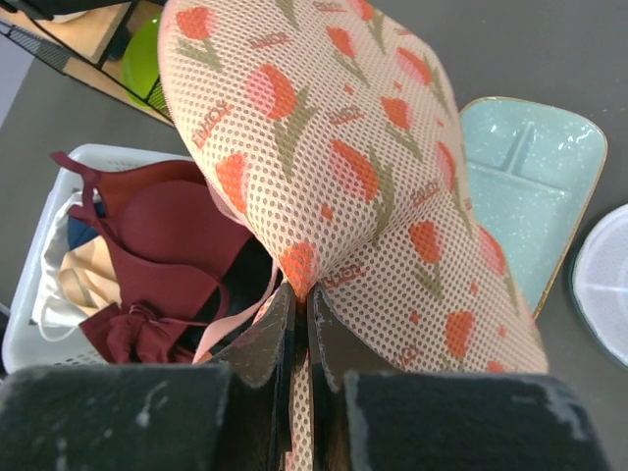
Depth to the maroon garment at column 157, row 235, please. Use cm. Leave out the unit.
32.2
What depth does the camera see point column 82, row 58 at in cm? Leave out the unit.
36.9
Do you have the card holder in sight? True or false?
False.
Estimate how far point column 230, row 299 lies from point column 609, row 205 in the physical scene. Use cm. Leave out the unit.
35.1
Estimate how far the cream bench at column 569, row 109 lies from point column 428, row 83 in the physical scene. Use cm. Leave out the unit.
Not in this picture.
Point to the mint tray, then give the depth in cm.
column 530, row 186, 36.1 centimeters
